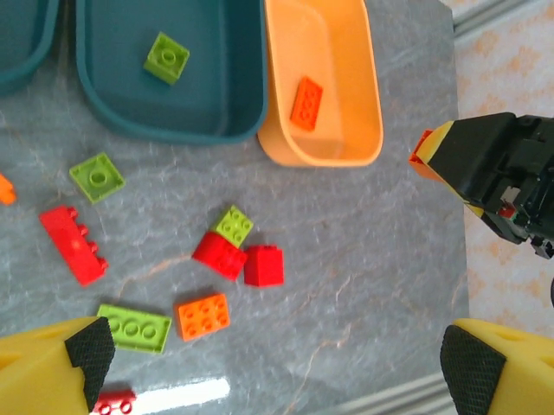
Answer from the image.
### What's the distance from my viewpoint to the surface at (355,337)? In cm, please. A rough figure will do. Answer in a sentence.
That's 46 centimetres.

### What's the length of the vector from the desk at (372,259) to the surface at (299,22)? In cm, please. A rough figure will do. Tell me briefly.
Looks like 34 centimetres.

### Tell me which of the desk at (372,259) and the surface at (135,84) sits nearer to the lens. Tell me briefly.
Closer: the surface at (135,84)

